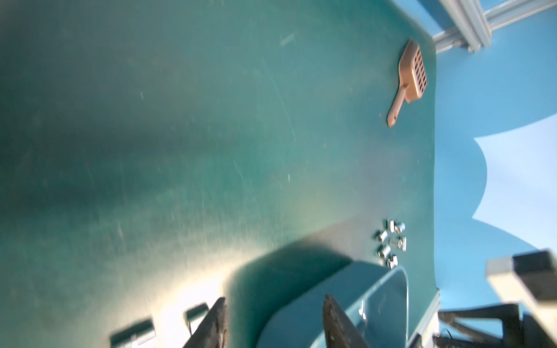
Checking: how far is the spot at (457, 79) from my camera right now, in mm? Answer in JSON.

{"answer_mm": 546}

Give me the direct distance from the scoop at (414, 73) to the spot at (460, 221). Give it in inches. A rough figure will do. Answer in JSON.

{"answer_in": 18}

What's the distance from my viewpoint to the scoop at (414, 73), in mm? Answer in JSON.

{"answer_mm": 368}

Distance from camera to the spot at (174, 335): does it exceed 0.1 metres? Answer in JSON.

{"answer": true}

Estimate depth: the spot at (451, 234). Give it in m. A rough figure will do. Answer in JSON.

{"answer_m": 0.60}

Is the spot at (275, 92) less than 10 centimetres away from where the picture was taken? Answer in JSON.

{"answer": false}

